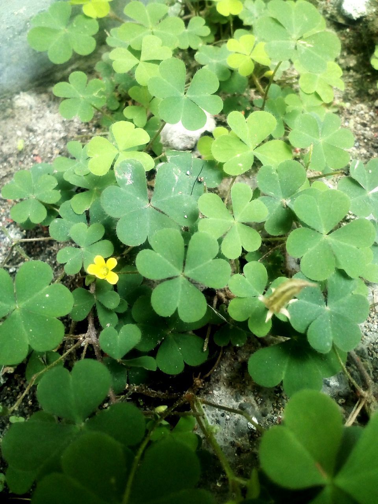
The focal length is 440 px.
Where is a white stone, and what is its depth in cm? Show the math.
Location: (184, 134)
Edges: (161, 142), (214, 125)
Size in the image = sqrt((214 - 161)^2 + (142 - 125)^2) = 56 px
Real size: about 1.6 cm
Depth = focal length * real size / size in the image = 440 * 1.6 / 56 = 12.6 cm
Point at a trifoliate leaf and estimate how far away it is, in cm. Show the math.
Location: (145, 210)
Edges: (102, 205), (193, 198)
Size in the image = sqrt((193 - 102)^2 + (205 - 198)^2) = 91 px
Real size: about 2.0 cm
Depth = focal length * real size / size in the image = 440 * 2.0 / 91 = 9.7 cm
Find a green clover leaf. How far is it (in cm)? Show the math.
Location: (304, 442)
Edges: (286, 487), (323, 394)
Size in the image = sqrt((323 - 286)^2 + (487 - 394)^2) = 100 px
Real size: about 1.4 cm
Depth = focal length * real size / size in the image = 440 * 1.4 / 100 = 6.2 cm
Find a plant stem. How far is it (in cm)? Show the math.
Location: (215, 446)
Edges: (191, 395), (240, 498)
Size in the image = sqrt((240 - 191)^2 + (498 - 395)^2) = 114 px
Real size: about 2.2 cm
Depth = focal length * real size / size in the image = 440 * 2.2 / 114 = 8.5 cm
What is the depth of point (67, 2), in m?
0.12
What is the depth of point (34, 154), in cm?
12.7
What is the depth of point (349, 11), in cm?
13.3
